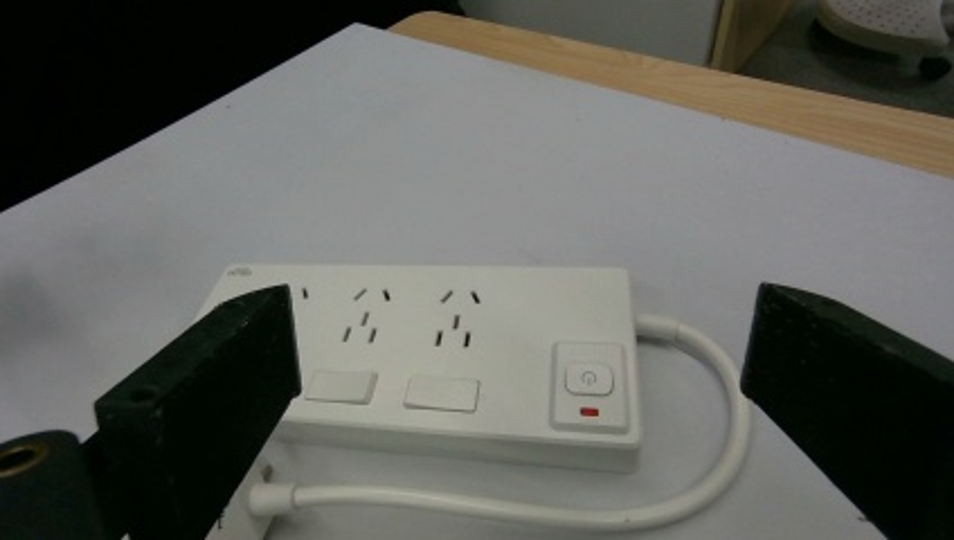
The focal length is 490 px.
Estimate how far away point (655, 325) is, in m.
0.220
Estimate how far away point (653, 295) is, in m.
0.243
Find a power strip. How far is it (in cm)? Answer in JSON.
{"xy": [469, 363], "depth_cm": 20.4}
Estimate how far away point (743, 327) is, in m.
0.225
